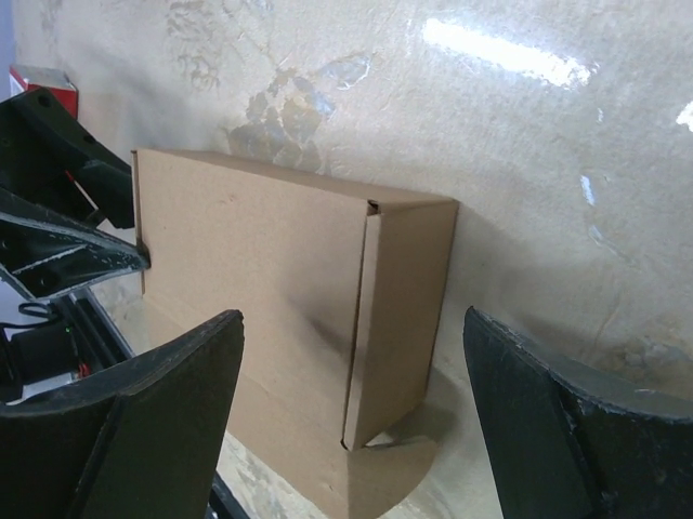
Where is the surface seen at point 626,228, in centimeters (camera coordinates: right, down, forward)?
(8.5, -1.2, 13.2)

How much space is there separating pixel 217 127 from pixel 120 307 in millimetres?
266

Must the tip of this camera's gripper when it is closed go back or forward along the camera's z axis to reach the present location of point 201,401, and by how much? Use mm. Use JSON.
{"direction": "back", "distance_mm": 41}

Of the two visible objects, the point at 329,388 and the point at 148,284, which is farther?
the point at 148,284

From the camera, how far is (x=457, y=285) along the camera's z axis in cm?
17.5

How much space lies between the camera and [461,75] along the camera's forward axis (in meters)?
0.158

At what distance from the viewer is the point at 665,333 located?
13.0 cm

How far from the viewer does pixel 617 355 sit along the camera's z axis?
0.458 ft

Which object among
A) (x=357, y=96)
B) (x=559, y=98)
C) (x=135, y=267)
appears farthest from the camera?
(x=135, y=267)

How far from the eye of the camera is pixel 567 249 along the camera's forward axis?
14.4 centimetres

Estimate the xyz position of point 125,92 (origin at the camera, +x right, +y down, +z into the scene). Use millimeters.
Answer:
(-190, -144, 348)

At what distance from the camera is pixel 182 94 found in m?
0.290

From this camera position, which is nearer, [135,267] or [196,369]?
[196,369]

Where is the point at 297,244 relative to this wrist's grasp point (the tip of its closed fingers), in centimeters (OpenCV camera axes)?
(-2.0, -2.6, 1.1)

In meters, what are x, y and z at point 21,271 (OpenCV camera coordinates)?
(-0.199, 0.003, 0.250)

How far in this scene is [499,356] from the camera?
0.361 feet

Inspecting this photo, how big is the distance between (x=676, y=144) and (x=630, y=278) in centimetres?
4.1

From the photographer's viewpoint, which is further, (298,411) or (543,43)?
(298,411)

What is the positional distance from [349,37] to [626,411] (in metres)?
0.183

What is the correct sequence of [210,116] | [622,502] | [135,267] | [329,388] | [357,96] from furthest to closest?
1. [210,116]
2. [135,267]
3. [357,96]
4. [329,388]
5. [622,502]

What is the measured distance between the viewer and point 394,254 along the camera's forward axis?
143 millimetres

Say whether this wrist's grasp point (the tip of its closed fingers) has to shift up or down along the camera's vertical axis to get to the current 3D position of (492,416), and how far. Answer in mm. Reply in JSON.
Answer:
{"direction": "down", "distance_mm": 23}

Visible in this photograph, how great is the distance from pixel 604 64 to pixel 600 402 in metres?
0.109

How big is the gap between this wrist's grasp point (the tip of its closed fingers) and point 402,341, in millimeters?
26

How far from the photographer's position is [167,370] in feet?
0.296

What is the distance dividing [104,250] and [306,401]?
15.8 centimetres

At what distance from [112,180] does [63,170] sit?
3.8 cm
